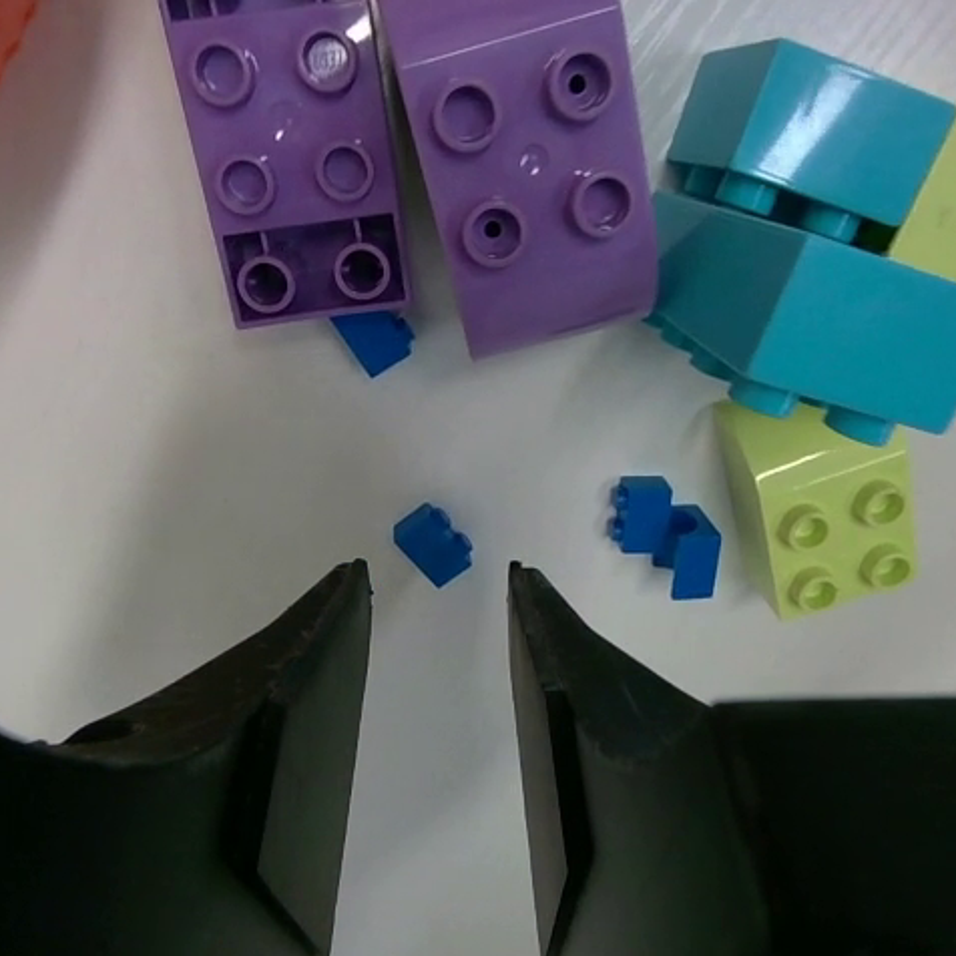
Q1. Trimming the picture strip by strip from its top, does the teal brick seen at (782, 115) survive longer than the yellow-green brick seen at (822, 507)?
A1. no

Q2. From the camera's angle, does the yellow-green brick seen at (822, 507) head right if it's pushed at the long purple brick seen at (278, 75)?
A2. no

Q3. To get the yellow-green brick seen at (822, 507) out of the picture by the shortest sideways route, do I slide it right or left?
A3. right

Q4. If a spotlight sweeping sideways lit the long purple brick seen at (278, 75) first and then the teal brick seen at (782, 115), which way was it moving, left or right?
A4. right

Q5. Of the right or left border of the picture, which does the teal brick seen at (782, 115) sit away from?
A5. left

